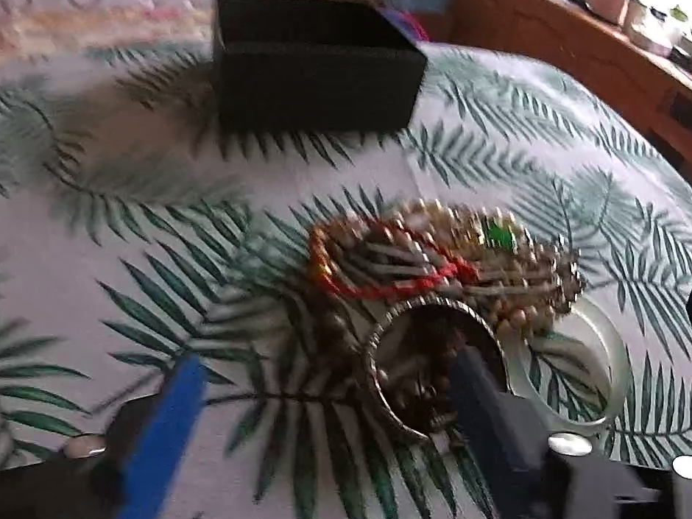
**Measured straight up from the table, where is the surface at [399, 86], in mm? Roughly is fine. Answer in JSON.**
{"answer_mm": 36}

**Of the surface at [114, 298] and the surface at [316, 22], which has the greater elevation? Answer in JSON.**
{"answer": "surface at [316, 22]"}

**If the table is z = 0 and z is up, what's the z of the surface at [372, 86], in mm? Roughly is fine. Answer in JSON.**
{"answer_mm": 35}

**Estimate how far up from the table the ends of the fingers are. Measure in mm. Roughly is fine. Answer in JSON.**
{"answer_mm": 34}

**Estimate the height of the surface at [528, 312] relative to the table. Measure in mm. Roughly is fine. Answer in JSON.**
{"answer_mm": 19}

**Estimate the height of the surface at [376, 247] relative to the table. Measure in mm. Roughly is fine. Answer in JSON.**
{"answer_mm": 15}

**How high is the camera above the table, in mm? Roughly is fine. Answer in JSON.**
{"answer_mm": 150}

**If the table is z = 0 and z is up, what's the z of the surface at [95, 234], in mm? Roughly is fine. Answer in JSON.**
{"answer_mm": 0}

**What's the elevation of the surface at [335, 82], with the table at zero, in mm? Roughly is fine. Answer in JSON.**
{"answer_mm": 37}

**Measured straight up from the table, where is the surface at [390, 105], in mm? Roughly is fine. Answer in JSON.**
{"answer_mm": 22}

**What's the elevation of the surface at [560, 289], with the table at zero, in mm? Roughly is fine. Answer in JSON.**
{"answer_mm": 27}

